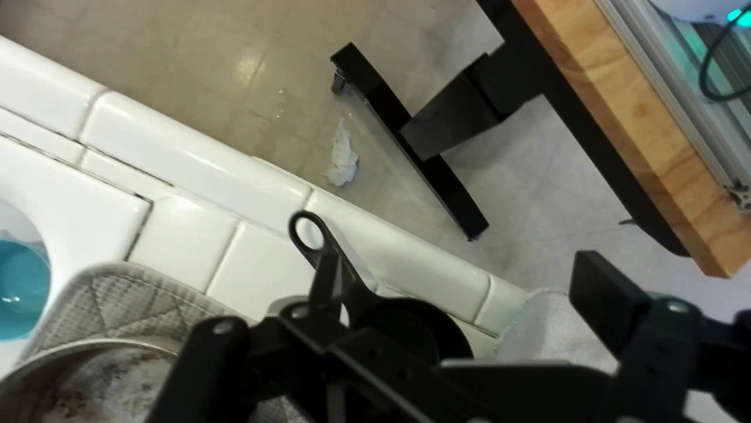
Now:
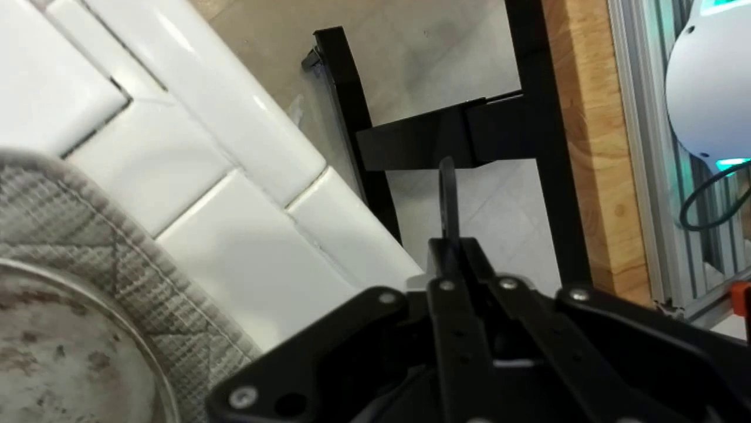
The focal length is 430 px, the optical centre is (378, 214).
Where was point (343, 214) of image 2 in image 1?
[337, 224]
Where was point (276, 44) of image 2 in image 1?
[304, 83]
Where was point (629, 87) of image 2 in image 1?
out of view
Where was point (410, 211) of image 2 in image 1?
[483, 181]
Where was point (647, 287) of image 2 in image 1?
[708, 176]
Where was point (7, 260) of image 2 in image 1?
[115, 340]
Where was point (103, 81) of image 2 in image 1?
[131, 198]
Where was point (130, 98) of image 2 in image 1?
[152, 202]
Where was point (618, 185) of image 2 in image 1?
[628, 87]
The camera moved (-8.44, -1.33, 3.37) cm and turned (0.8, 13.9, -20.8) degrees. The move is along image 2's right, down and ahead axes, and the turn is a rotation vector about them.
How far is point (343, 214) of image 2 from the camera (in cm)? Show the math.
Same point in image 1: (337, 224)
Lens distortion: small
Without the rotation = (337, 224) rotated by (-0.8, -13.9, 20.8) degrees = (227, 195)
Disparity in x = 227 - 343 = -116 px
Pixels from centre = 227 - 378 = -151 px
Depth = (focal length * move right - pixels from centre * move ahead) / disparity = (430 * (-8.44) - (-151) * 3.37) / (-116) = (-3629.2 - (-508.87)) / (-116) = -3120.33 / (-116) = 26.9 cm
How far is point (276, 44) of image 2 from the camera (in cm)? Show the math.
Same point in image 1: (304, 83)
Lens distortion: small
Without the rotation = (304, 83) rotated by (-0.8, -13.9, 20.8) degrees = (248, 44)
Disparity in x = 248 - 276 = -28 px
Pixels from centre = 248 - 378 = -130 px
Depth = (focal length * move right - pixels from centre * move ahead) / disparity = (430 * (-8.44) - (-130) * 3.37) / (-28) = (-3629.2 - (-438.1)) / (-28) = -3191.1 / (-28) = 114.0 cm
